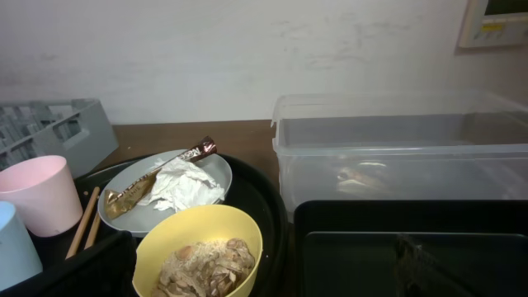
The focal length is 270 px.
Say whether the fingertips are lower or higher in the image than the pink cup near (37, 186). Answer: Lower.
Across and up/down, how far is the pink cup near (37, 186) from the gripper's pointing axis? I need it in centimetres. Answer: left 25, down 9
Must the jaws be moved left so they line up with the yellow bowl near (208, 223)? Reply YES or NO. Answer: YES.
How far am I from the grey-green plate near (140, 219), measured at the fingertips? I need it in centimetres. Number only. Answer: 31
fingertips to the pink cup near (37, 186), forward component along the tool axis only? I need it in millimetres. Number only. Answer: 179
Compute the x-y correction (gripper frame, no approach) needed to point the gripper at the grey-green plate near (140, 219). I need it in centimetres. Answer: left 16, down 16
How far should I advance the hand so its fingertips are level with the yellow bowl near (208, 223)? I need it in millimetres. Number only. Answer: 162
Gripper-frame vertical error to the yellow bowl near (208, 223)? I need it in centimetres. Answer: down 13
